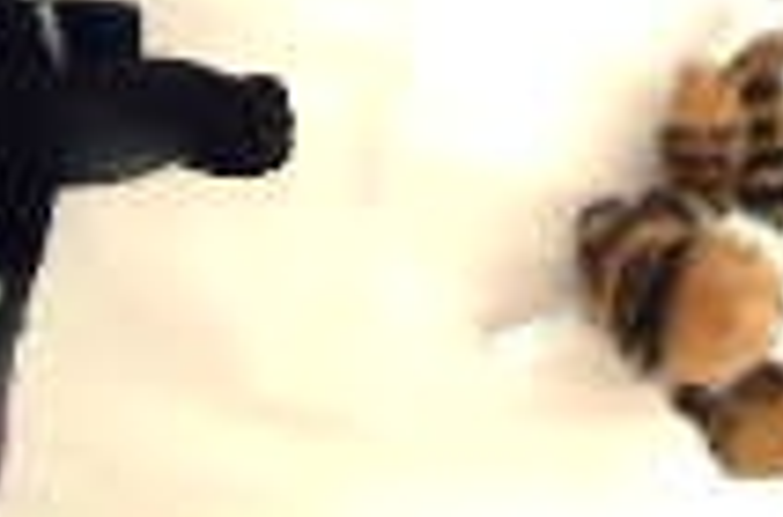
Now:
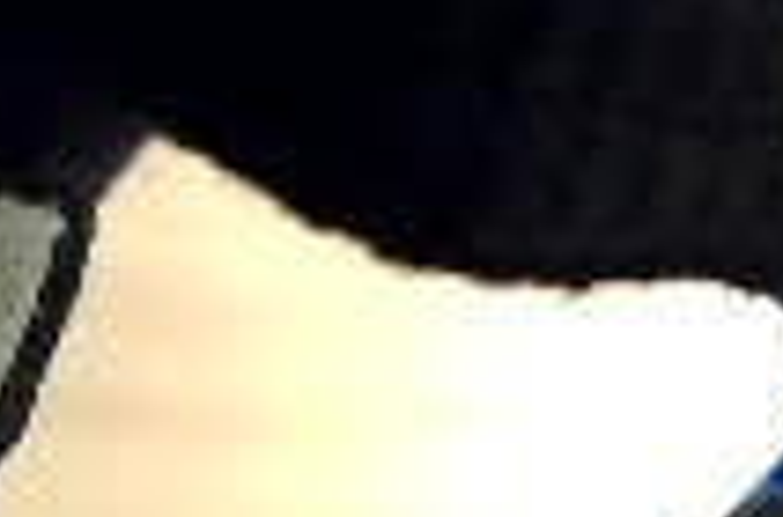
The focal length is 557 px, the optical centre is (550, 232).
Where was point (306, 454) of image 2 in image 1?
[662, 486]
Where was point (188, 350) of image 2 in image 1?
[609, 414]
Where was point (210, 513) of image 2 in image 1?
out of view
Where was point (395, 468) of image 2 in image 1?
[708, 497]
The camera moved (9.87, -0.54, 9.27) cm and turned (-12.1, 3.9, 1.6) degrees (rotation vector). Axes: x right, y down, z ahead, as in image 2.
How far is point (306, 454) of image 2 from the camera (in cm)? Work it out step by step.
Same point in image 1: (662, 486)
Lens distortion: too large to triangulate
Depth ≈ 13.8 cm
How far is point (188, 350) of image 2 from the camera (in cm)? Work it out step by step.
Same point in image 1: (609, 414)
Lens distortion: too large to triangulate
Depth ≈ 12.1 cm
